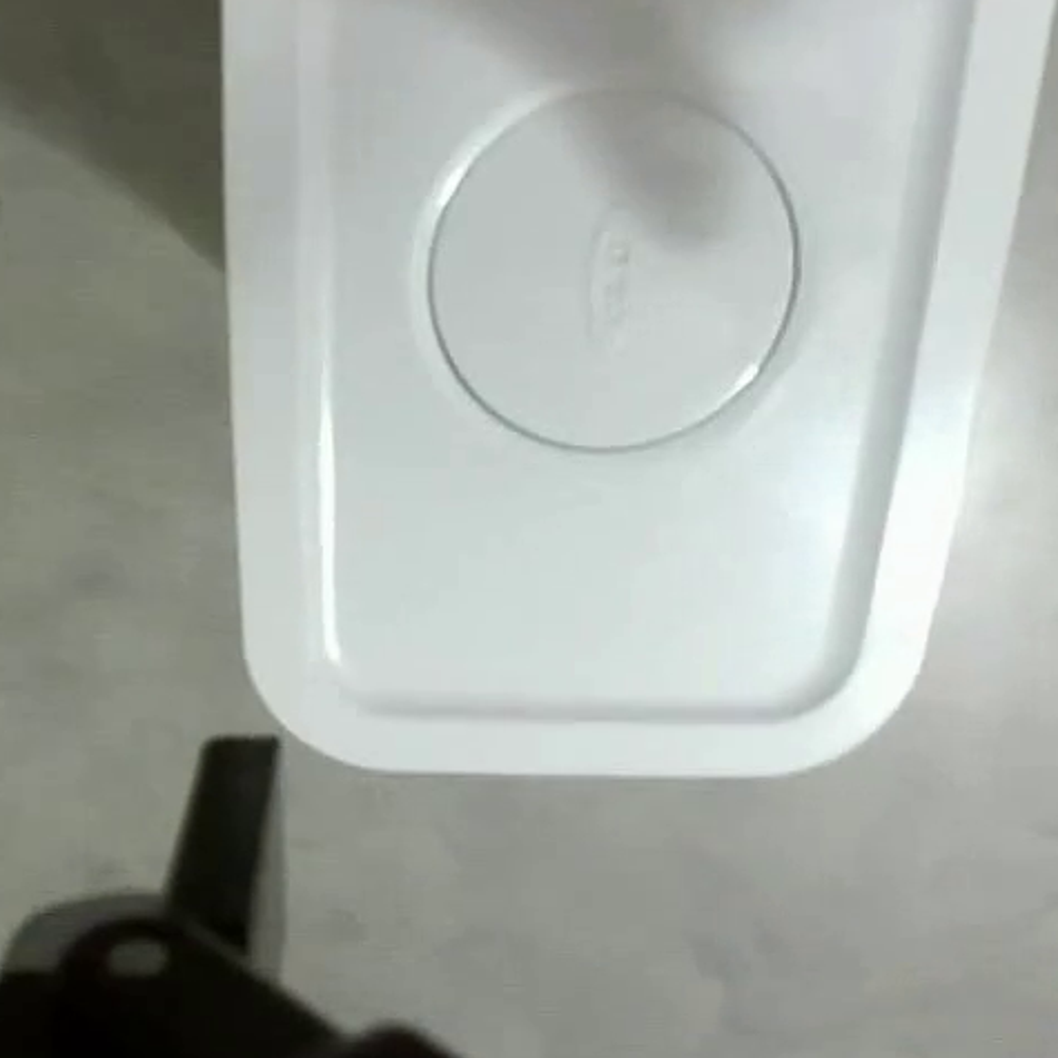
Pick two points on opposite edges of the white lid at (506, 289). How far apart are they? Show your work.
Physical size ≈ 10.6 cm
Opposite edges: (230, 289), (994, 289)
Size in pixels = 994 - 230 = 764 px
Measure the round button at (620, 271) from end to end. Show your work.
Physical size ≈ 5.0 cm
Opposite edges: (430, 271), (796, 271)
Size in pixels = 796 - 430 = 366 px
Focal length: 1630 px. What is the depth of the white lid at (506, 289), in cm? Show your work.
Depth = focal length · physical size / size in pixels = 1630 · 10.6 / 764 = 22.6 cm
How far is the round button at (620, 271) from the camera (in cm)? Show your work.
Depth = focal length · physical size / size in pixels = 1630 · 5.0 / 366 = 22.3 cm
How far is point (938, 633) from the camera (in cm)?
43.7
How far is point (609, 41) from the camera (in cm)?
21.2
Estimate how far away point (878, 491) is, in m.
0.239
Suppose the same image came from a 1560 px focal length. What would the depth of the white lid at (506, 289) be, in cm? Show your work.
Depth = focal length · physical size / size in pixels = 1560 · 10.6 / 764 = 21.6 cm
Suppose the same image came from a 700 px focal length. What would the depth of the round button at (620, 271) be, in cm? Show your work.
Depth = focal length · physical size / size in pixels = 700 · 5.0 / 366 = 9.6 cm
